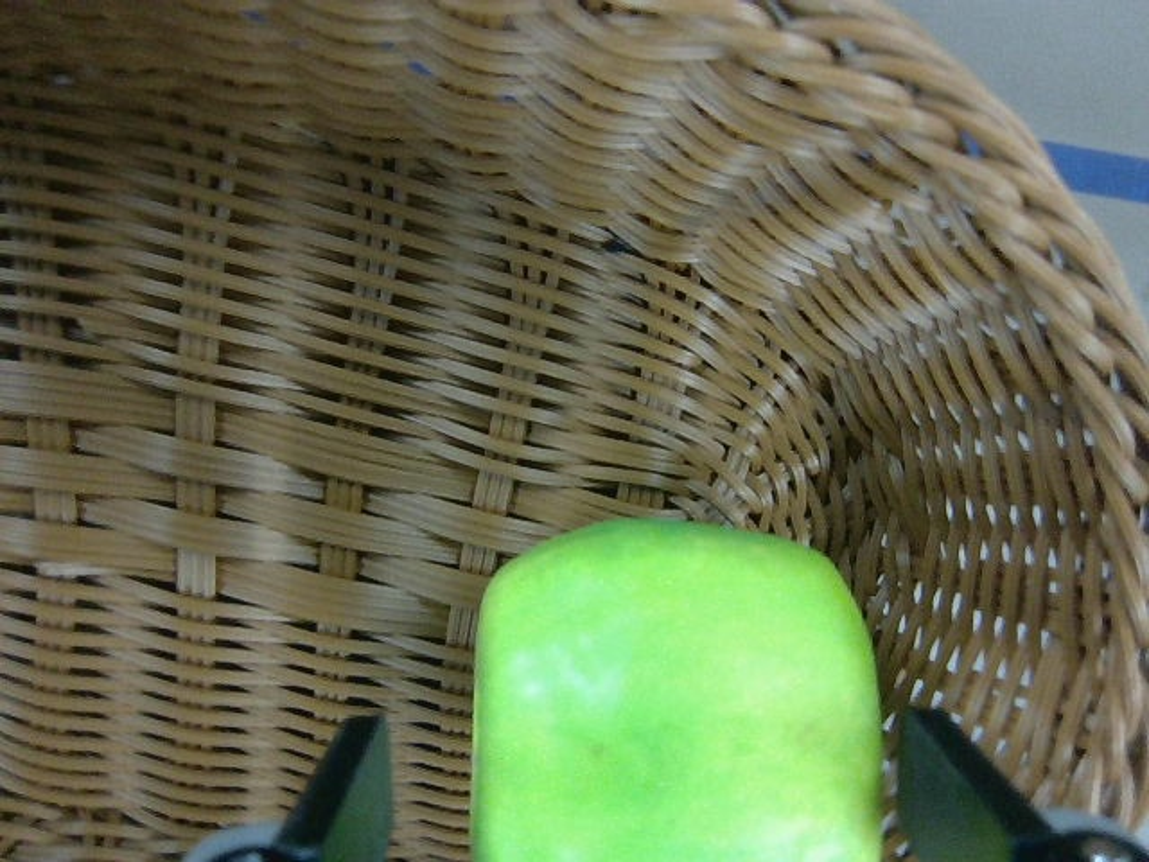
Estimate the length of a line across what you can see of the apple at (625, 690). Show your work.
True size: about 6.8 cm
Endpoints: (476, 690), (877, 690)
Size in pixels = 877 - 476 = 401 px
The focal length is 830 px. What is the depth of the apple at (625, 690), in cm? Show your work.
Distance = focal length * true size / size in pixels = 830 * 6.8 / 401 = 14.1 cm
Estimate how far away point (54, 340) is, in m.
0.17
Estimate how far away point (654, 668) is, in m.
0.13
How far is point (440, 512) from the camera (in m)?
0.19
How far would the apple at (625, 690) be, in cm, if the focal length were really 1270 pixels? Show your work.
Distance = focal length * true size / size in pixels = 1270 * 6.8 / 401 = 21.5 cm
